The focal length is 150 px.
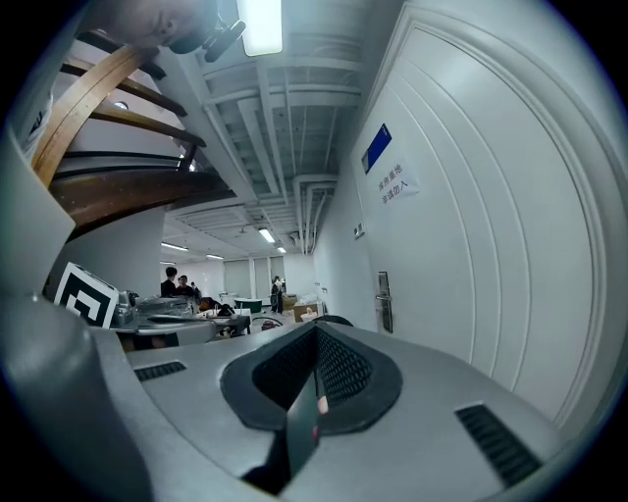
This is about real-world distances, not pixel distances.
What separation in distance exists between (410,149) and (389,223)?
1.129ft

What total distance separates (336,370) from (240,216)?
10.156ft

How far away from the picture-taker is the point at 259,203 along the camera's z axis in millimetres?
2212

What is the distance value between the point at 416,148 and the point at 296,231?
383.6 cm

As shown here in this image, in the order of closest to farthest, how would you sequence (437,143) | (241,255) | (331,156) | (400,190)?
(437,143)
(400,190)
(331,156)
(241,255)

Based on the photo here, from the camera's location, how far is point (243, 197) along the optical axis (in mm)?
1967

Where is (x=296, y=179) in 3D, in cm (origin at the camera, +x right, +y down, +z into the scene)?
(-22.4, -80.2, 156.9)

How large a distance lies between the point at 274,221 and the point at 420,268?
330.2 centimetres

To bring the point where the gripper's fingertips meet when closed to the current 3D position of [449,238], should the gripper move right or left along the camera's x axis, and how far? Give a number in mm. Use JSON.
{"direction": "right", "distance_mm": 425}

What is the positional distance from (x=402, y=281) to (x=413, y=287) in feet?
0.224

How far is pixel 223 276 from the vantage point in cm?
506.6

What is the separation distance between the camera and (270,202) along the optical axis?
7.294 feet

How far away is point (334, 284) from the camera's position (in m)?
2.541

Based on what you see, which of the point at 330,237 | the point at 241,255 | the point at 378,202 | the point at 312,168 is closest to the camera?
the point at 378,202

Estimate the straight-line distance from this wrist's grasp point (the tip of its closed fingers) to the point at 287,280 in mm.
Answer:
5323

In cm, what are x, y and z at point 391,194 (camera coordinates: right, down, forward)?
(35.1, -26.8, 63.7)

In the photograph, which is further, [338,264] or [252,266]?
[252,266]

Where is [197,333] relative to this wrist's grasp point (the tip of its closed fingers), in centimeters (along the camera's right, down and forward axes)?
(-13.6, 4.6, 3.0)

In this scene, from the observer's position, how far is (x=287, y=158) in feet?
5.349

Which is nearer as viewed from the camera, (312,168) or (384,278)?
(384,278)

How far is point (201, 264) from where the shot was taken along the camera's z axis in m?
4.889

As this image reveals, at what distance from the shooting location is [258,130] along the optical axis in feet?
3.223

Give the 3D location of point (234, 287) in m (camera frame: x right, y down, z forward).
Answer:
(-3.144, 1.394, 5.145)

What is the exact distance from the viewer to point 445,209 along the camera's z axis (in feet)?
1.233

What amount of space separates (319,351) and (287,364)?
28mm

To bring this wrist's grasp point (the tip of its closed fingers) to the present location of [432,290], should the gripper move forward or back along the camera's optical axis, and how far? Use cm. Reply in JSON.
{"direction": "forward", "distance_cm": 34.8}

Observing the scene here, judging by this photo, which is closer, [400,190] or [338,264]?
[400,190]
